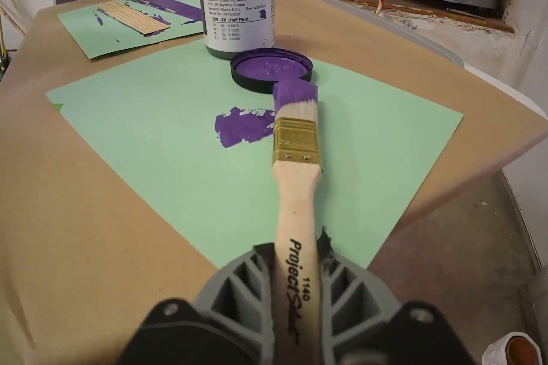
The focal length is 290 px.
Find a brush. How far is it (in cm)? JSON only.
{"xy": [296, 169], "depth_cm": 14.9}
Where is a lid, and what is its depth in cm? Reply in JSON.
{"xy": [256, 70], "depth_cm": 25.7}
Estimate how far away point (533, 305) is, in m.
0.83
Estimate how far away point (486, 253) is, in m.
1.02
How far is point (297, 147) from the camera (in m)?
0.16
